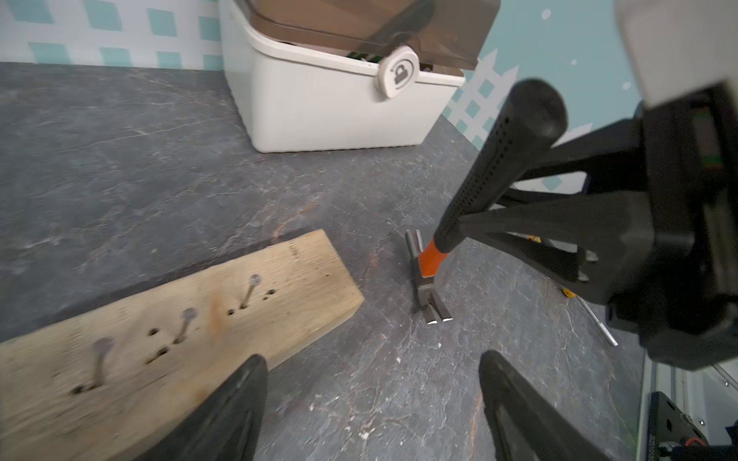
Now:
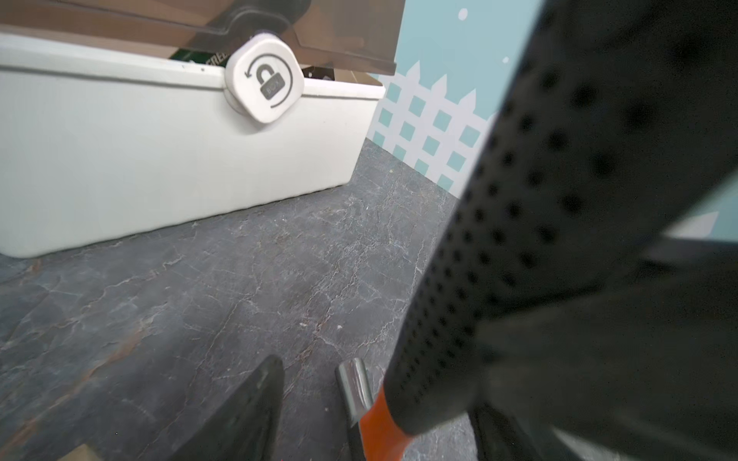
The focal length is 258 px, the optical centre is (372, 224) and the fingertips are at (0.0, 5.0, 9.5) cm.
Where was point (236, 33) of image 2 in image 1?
[390, 45]
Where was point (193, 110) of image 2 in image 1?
[356, 87]
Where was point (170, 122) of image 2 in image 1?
[344, 91]
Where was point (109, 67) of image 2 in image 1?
[332, 63]
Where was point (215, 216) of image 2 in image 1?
[339, 150]
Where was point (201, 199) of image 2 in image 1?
[339, 137]
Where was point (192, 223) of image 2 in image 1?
[328, 152]
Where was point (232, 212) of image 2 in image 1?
[348, 149]
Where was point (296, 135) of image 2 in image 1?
[402, 105]
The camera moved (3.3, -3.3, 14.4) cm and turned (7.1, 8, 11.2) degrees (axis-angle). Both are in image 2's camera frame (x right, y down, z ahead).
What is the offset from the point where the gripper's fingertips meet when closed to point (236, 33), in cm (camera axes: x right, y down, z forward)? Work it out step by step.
Match in image 1: (390, 45)
Lens distortion: small
Without the rotation = (390, 45) rotated by (-7.1, -8, -11.2) degrees = (324, 91)
Shift in x = 324 - 236 = 88 px
Pixels from centre = 324 - 372 = -48 px
Depth = (focal length · move right - pixels from centre · move ahead) / shift = (258 · 3.3 - (-48) · 14.4) / 88 = (851.4 - (-691.2)) / 88 = 1542.6 / 88 = 17.5 cm
Right of the camera ≈ -9.3 cm
Down from the camera ≈ -12.1 cm
From the fingertips = (right, down, depth) - fingertips = (-9.3, -12.1, 17.5) - (0.0, 5.0, 9.5) = (-9.3, -17.1, 8.0) cm
If I closed now, would that point be between the fingertips? no
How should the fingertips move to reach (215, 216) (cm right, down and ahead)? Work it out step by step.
Match in image 1: (339, 150)
Lens distortion: small
Without the rotation = (339, 150) rotated by (-7.1, -8, -11.2) degrees = (292, 193)
Shift in x = 292 - 215 = 77 px
Pixels from centre = 292 - 372 = -80 px
Depth = (focal length · move right - pixels from centre · move ahead) / shift = (258 · 3.3 - (-80) · 14.4) / 77 = (851.4 - (-1152)) / 77 = 2003.4 / 77 = 26.0 cm
Right of the camera = (x - centre x) · depth / focal length = (215 - 372) · 26.0 / 258 = -15.8 cm
Down from the camera = (y - centre y) · depth / focal length = (216 - 224) · 26.0 / 258 = -0.8 cm
From the fingertips = (right, down, depth) - fingertips = (-15.8, -0.8, 26.0) - (0.0, 5.0, 9.5) = (-15.8, -5.8, 16.5) cm
If I closed now, would that point be between the fingertips? no
